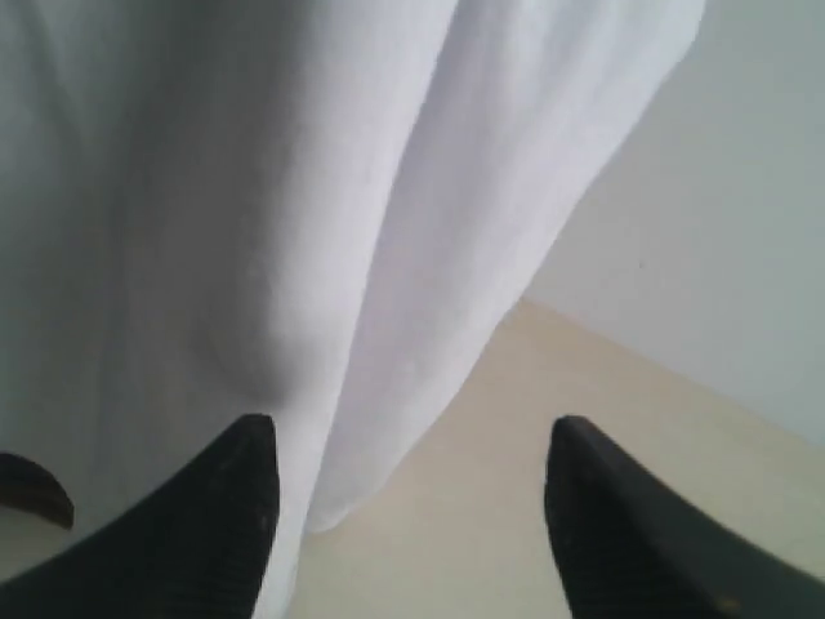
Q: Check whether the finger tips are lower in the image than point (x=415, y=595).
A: No
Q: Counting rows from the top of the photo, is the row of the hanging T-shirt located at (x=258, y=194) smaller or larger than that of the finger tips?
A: Smaller
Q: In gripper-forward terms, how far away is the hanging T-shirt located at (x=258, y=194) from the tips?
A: Approx. 17 mm
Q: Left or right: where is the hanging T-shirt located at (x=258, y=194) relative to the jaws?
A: Left
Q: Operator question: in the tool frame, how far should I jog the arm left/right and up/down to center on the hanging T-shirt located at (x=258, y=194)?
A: Left: 28 mm; up: 46 mm
